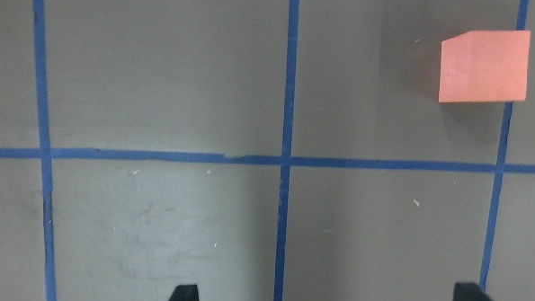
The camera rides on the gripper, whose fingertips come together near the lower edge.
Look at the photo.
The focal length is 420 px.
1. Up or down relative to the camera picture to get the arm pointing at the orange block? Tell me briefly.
Head up to aim at the orange block.
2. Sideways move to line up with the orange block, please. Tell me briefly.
About 156 millimeters right.
